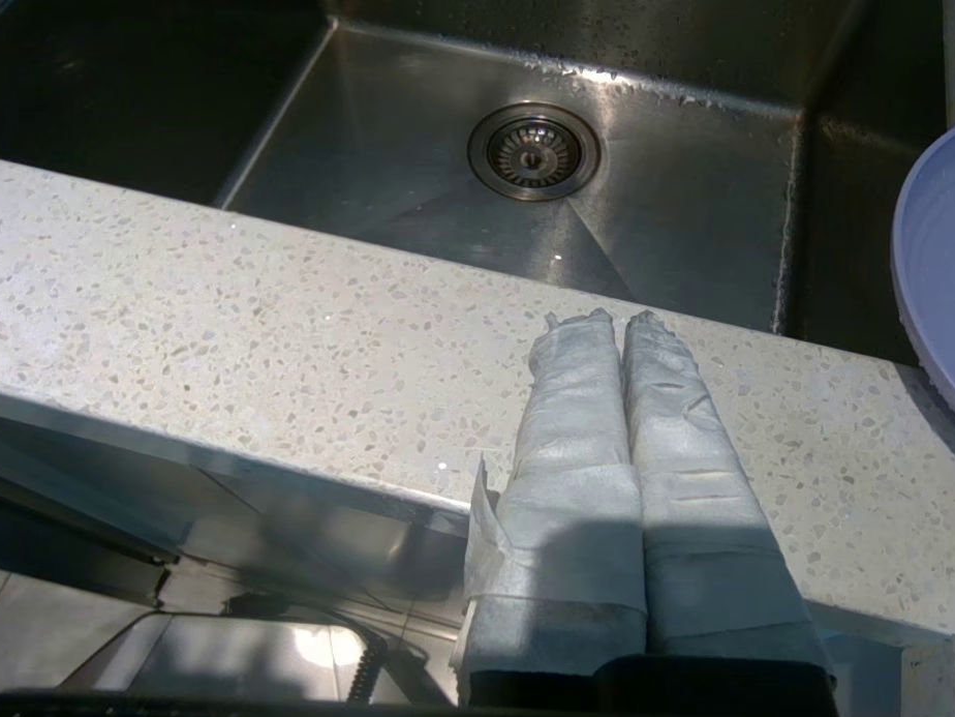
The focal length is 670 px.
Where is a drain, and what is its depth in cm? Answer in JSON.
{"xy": [531, 143], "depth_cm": 63.8}
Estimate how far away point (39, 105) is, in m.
0.393
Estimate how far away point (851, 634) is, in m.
0.226
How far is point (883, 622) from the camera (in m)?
0.214
